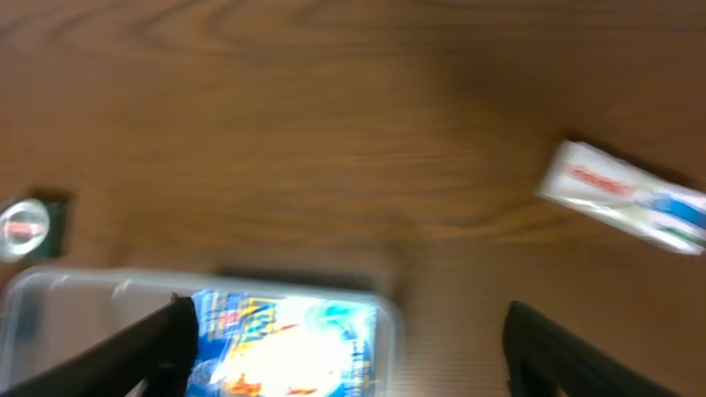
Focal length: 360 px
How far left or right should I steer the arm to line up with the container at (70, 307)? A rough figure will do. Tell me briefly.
Best guess: 12 in to the left.
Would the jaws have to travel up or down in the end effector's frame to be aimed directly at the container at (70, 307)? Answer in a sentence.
Go down.
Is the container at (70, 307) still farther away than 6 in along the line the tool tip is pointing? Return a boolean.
True
